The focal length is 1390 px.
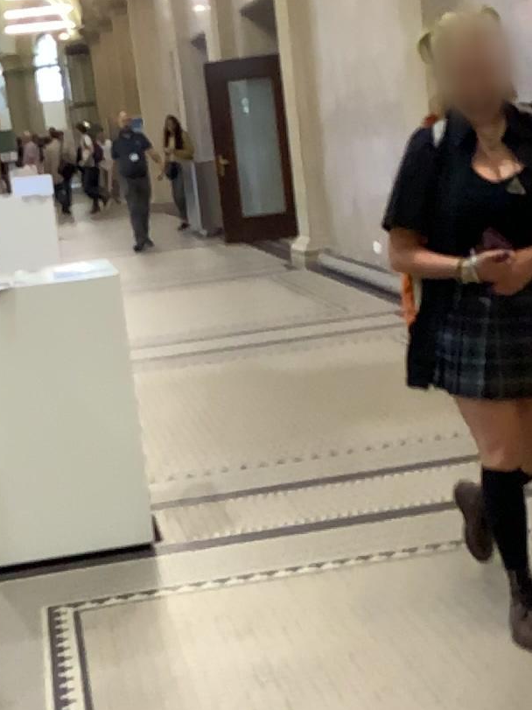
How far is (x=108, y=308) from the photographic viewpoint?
4.79 m

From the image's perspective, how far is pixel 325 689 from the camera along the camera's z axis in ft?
11.7

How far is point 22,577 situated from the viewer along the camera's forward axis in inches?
188

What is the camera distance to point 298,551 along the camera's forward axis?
4706 millimetres

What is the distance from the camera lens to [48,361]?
472 centimetres

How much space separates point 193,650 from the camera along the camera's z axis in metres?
3.95

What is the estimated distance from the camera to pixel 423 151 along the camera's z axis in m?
3.69

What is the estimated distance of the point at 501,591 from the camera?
4.14 m

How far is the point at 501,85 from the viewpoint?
3706 mm
